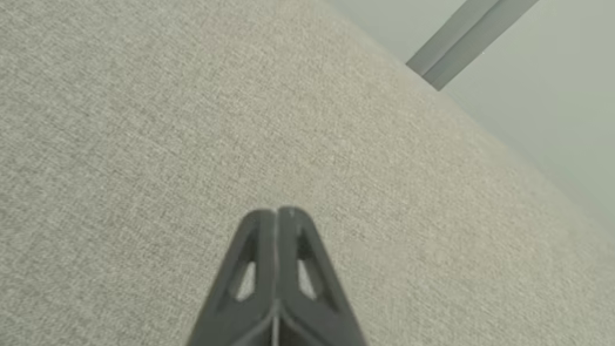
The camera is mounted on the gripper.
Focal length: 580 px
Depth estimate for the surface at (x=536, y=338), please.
307 mm.
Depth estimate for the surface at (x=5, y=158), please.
179 mm.
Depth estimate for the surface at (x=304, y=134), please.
293 mm.
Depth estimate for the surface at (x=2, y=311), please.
153 mm.
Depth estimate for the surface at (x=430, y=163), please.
361 mm.
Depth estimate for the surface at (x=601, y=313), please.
376 mm.
